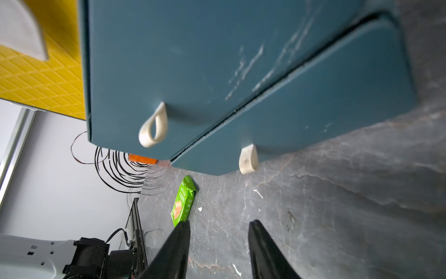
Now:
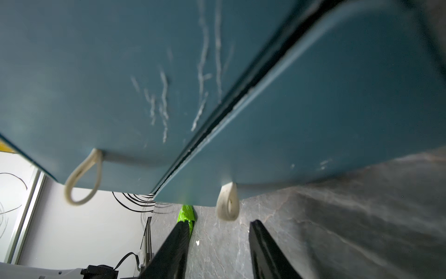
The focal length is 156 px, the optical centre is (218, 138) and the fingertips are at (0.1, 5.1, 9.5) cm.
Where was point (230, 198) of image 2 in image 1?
[253, 157]
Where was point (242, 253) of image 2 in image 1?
[248, 207]
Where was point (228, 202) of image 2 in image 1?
[252, 160]
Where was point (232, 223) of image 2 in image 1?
[237, 187]
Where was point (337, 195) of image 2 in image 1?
[330, 153]
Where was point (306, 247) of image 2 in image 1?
[304, 192]
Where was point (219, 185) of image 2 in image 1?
[242, 149]
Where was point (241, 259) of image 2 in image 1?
[247, 212]
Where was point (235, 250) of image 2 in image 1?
[241, 206]
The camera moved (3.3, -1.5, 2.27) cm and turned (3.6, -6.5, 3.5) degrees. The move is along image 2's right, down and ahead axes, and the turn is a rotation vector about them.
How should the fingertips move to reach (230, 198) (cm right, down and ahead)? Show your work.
In image 1: (253, 157)
Lens distortion: small
Corrected for the turn = (253, 157) rotated by (-3.6, 6.5, -3.5) degrees = (274, 165)
Disparity in x = 274 - 230 = 44 px
Pixels from centre = 274 - 218 = 56 px
Depth = (focal length * move right - pixels from centre * move ahead) / disparity = (156 * 3.3 - 56 * 2.27) / 44 = (514.8 - 127.12) / 44 = 387.68 / 44 = 8.8 cm
Right of the camera ~ 0.6 cm
Down from the camera ~ 3.2 cm
From the fingertips = (right, down, depth) - fingertips = (0.6, 3.2, 8.8) - (0.1, 5.1, 9.5) = (0.5, -1.9, -0.7) cm
Is that point where the fingertips would close? no
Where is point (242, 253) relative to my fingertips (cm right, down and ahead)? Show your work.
In image 1: (248, 207)
Lens distortion: small
Corrected for the turn = (248, 207) rotated by (-3.6, 6.5, -3.5) degrees = (273, 219)
Disparity in y = 219 - 253 = -34 px
Pixels from centre = 219 - 138 = 81 px
Depth = (focal length * move down - pixels from centre * move ahead) / disparity = (156 * (-1.5) - 81 * 2.27) / (-34) = (-234 - 183.87) / (-34) = -417.87 / (-34) = 12.3 cm
Right of the camera ~ 1.9 cm
Down from the camera ~ 8.4 cm
From the fingertips = (right, down, depth) - fingertips = (1.9, 8.4, 12.3) - (0.1, 5.1, 9.5) = (1.8, 3.3, 2.8) cm
Is that point where the fingertips would close? no
